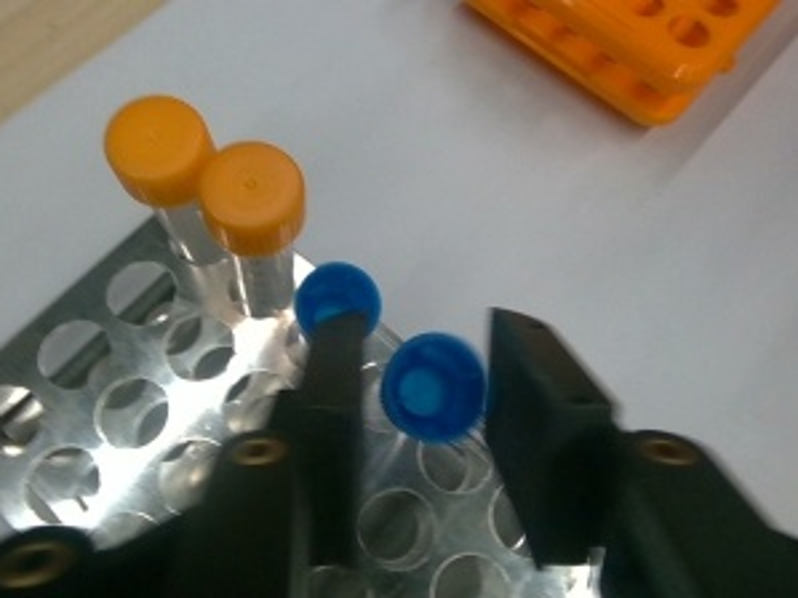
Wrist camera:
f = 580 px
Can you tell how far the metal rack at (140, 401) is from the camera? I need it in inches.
5.9 in.
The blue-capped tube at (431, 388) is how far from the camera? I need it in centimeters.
8.5 cm.
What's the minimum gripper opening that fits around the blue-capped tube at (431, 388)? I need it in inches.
0.6 in.
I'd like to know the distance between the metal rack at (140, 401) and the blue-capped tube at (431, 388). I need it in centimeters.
9.6 cm.
